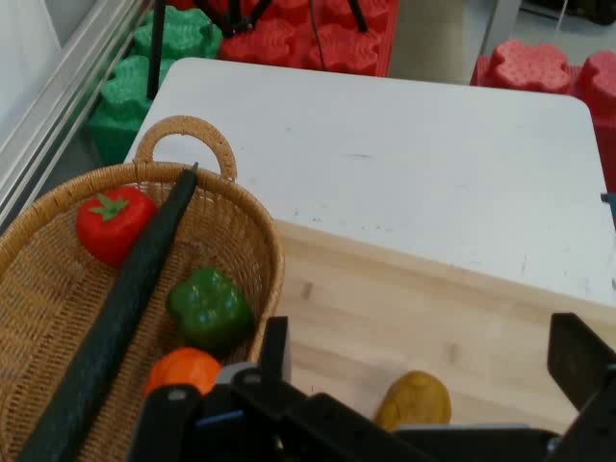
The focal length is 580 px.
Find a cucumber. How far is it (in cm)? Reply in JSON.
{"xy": [115, 326], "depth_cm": 50.1}
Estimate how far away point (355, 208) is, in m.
0.67
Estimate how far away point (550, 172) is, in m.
0.71
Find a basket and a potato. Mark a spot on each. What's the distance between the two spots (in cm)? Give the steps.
Basket: pixel (255, 241), depth ≈ 58.2 cm
Potato: pixel (417, 400), depth ≈ 46.4 cm
Gap across the image ≈ 18.7 cm
Depth gap = 58.2 - 46.4 = 11.8 cm
Total distance = √(gap across the image² + depth gap²) = √(18.7² + 11.8²) = 22.1 cm
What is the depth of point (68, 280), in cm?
57.3
